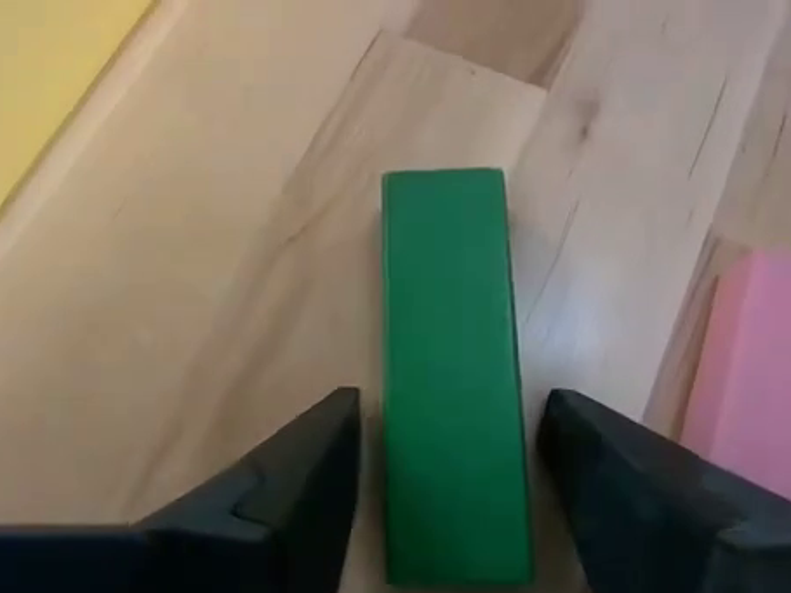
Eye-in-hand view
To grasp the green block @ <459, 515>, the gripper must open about 19 mm.
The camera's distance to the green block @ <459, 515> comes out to 79 mm.
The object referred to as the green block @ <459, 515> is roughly 62 mm long.
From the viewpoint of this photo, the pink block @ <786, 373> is 85 mm away.
